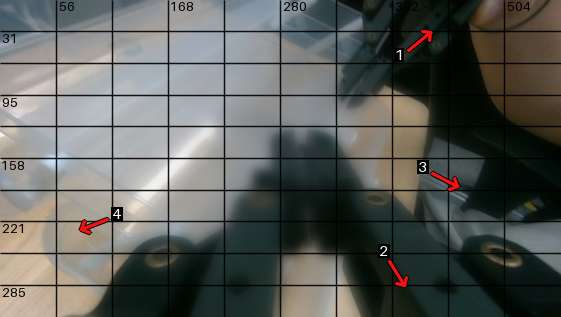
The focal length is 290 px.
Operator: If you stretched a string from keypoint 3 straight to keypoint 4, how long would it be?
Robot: 1.496 m
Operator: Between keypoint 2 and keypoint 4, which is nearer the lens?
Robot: keypoint 2
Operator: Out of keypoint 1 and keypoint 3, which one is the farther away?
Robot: keypoint 3
